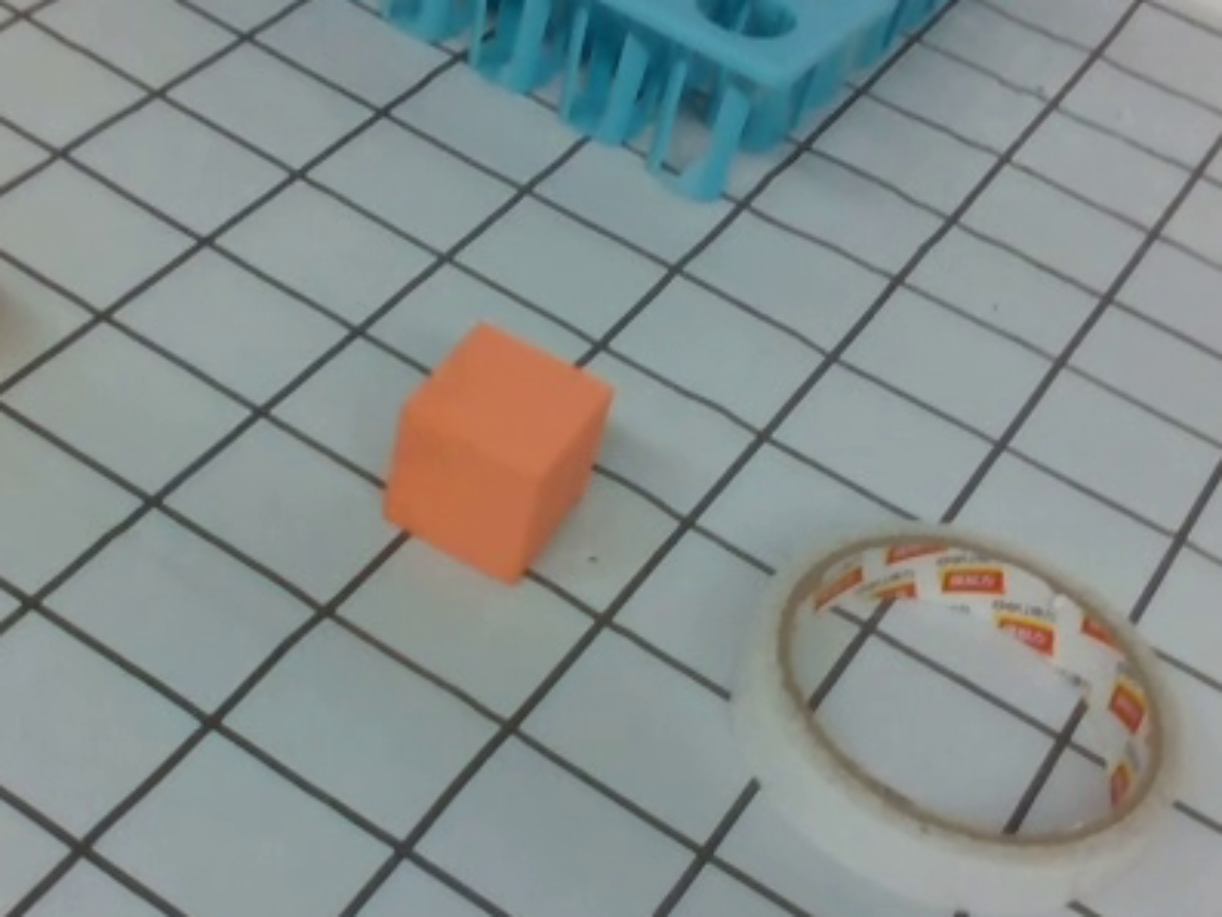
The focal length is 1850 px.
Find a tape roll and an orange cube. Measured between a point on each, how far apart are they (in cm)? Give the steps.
Tape roll: pixel (946, 863), depth ≈ 38.0 cm
Orange cube: pixel (503, 426), depth ≈ 40.2 cm
Offset across the image ≈ 12.8 cm
Depth offset = 40.2 - 38.0 = 2.2 cm
Total distance = sqrt(offset across the image^2 + depth offset^2) = sqrt(12.8^2 + 2.2^2) = 13.0 cm
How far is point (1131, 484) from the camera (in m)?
0.480
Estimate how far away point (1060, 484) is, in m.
0.475
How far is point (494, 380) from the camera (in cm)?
41.0
